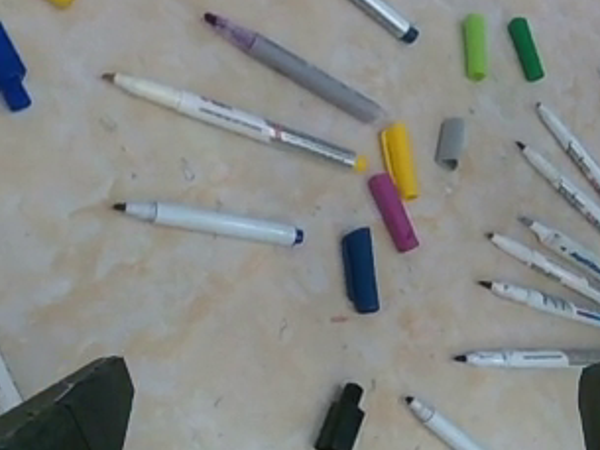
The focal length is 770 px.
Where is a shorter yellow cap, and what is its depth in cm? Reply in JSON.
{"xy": [396, 144], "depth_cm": 40.5}
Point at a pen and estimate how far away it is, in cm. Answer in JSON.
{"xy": [366, 0], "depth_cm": 42.5}
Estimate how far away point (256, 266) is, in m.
0.346
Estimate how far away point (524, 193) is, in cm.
46.9
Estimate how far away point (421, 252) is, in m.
0.407
